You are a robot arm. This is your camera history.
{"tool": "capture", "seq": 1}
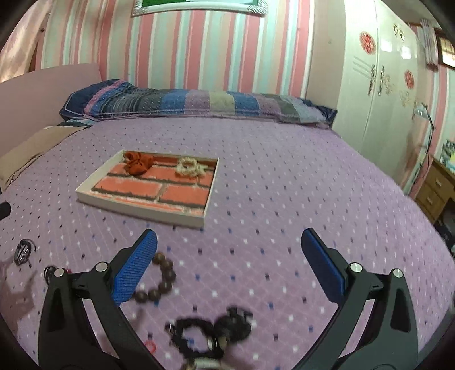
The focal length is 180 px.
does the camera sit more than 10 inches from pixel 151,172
yes
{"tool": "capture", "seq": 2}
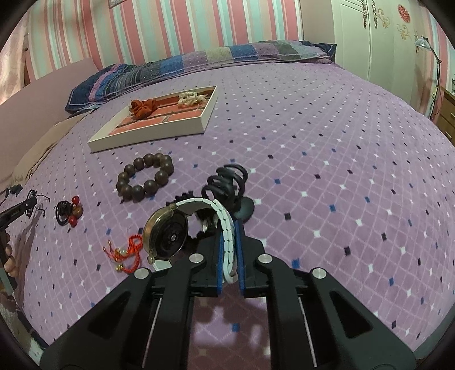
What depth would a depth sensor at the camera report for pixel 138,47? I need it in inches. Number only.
48.9
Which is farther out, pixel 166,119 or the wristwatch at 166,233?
pixel 166,119
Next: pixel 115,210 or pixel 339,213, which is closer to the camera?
pixel 339,213
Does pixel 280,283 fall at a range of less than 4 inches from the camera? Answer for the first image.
no
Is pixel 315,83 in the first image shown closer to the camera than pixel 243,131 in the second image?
no
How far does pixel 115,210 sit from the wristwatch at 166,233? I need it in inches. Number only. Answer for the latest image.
6.0
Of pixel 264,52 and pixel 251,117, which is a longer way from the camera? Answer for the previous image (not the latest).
pixel 264,52
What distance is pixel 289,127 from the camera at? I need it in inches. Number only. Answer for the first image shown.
41.5
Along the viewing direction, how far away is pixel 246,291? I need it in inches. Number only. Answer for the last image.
2.3
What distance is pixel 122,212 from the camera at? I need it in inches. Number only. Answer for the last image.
8.0
